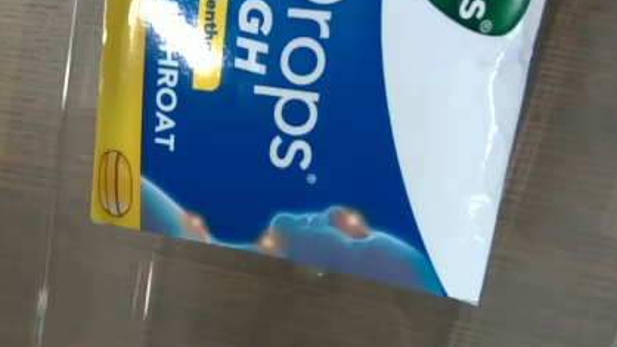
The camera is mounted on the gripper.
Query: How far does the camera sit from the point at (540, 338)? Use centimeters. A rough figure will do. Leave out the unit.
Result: 17
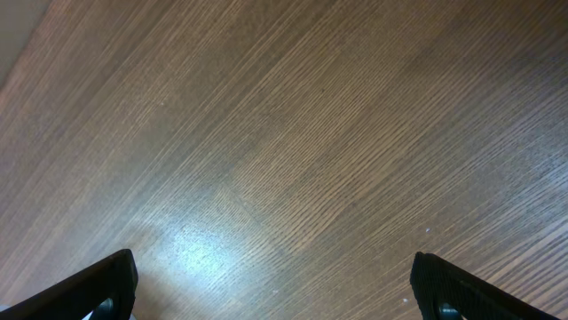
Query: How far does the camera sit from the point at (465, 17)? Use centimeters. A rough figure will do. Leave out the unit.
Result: 23
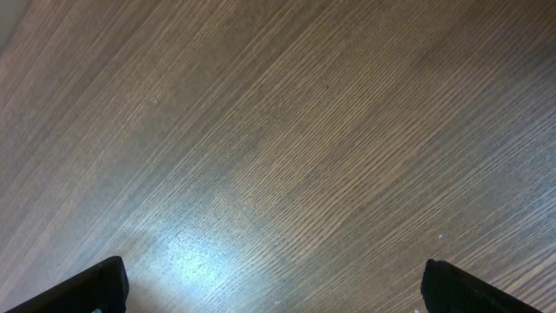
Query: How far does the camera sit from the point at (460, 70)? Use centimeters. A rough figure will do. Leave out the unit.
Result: 23
